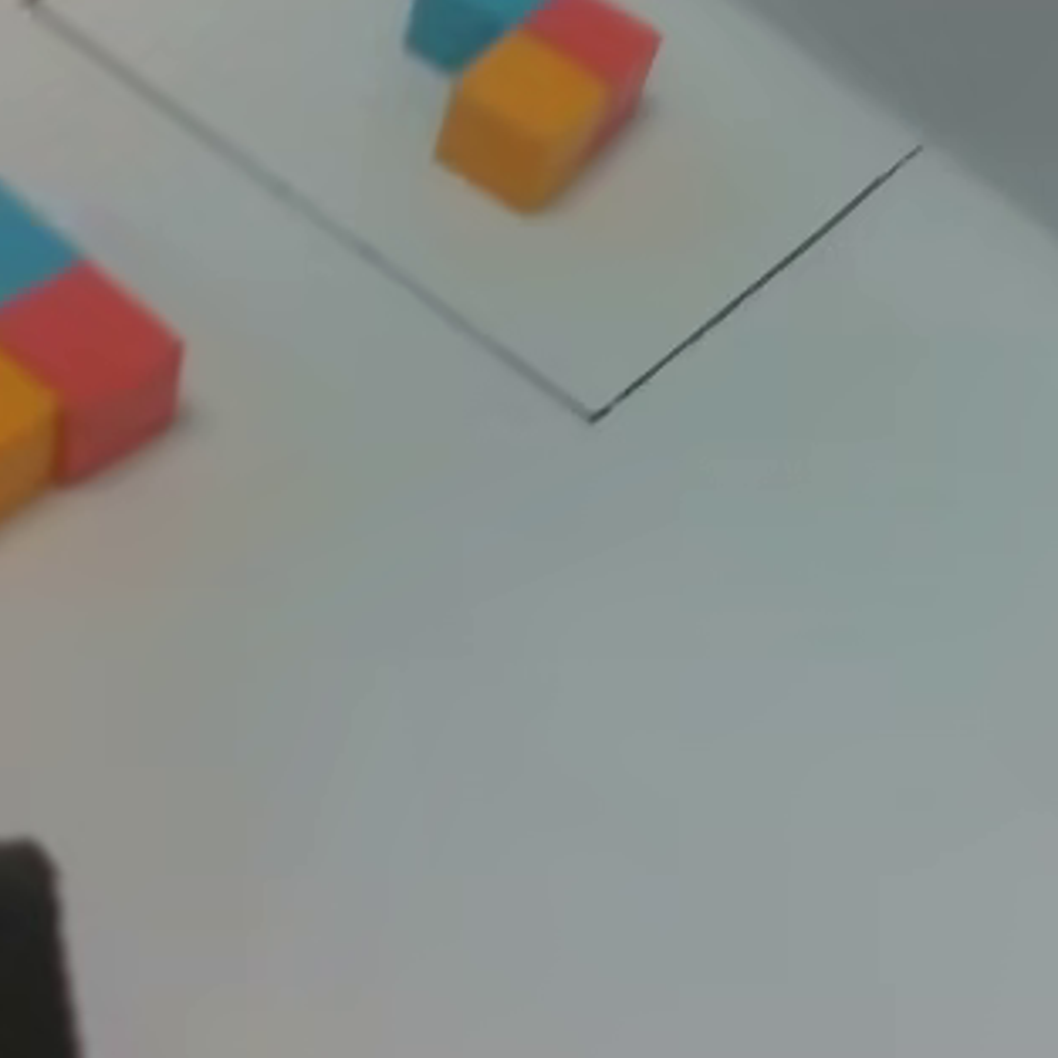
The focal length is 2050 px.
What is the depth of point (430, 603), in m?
0.60
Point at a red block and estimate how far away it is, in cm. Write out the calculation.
Position in the image: (76, 329)
Edge pixels: (50, 282), (138, 446)
Span in pixels = sqrt((138 - 50)^2 + (446 - 282)^2) = 186 px
Actual span ≈ 5.2 cm
Distance from the camera = focal length * actual span / span in pixels = 2050 * 5.2 / 186 = 57.3 cm
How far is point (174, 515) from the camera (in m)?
0.59
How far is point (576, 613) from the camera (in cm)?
61.1
